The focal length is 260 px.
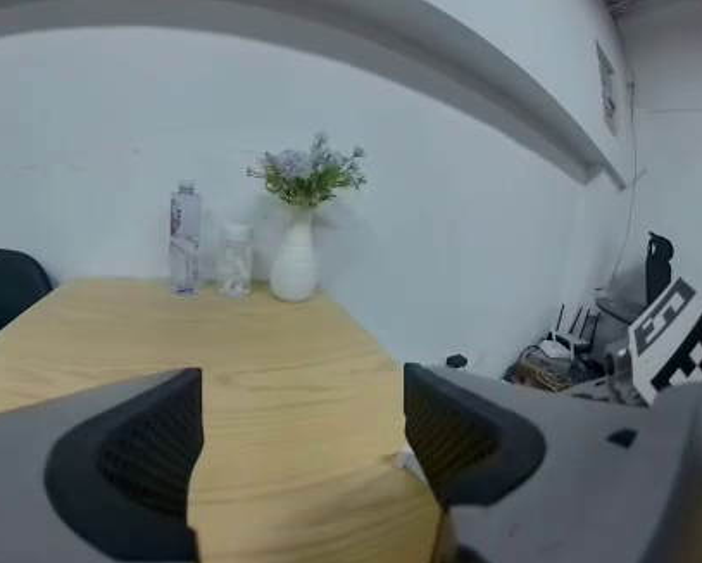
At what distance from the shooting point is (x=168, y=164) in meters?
0.42

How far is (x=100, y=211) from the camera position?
0.38 m

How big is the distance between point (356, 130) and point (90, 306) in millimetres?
698

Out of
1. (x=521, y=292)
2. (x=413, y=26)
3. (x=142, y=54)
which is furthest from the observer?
(x=521, y=292)

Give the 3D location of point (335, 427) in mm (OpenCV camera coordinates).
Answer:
(-12, 149, 253)

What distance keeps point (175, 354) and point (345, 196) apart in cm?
52.0

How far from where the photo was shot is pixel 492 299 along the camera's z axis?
1082 mm

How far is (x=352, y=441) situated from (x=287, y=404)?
0.257ft

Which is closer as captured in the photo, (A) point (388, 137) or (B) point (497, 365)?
(A) point (388, 137)

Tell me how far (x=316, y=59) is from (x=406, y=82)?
27.4 cm

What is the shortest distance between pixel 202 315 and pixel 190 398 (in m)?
0.39

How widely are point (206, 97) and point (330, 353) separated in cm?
56.8

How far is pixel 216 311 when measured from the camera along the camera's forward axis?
0.42 metres

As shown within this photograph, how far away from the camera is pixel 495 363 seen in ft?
4.21

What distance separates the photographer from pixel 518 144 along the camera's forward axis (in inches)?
36.16

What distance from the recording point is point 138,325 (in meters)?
0.32

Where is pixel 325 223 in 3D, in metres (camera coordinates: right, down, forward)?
(-0.063, -0.144, 0.636)

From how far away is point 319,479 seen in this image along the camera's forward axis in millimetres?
195

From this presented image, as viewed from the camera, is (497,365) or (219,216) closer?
(219,216)

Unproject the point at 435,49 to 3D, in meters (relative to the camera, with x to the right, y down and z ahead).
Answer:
(0.292, -0.685, 0.608)

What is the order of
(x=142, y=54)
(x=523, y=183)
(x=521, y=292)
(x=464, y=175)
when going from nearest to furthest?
1. (x=142, y=54)
2. (x=464, y=175)
3. (x=523, y=183)
4. (x=521, y=292)

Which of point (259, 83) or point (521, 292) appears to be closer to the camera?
point (259, 83)

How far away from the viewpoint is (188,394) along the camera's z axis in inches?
2.83
